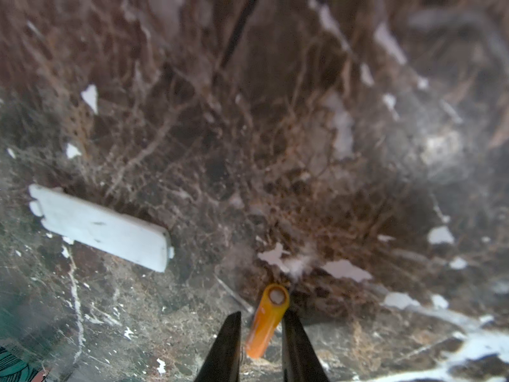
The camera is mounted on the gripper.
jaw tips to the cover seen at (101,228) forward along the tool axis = 0.016 meters
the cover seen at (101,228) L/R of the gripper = left
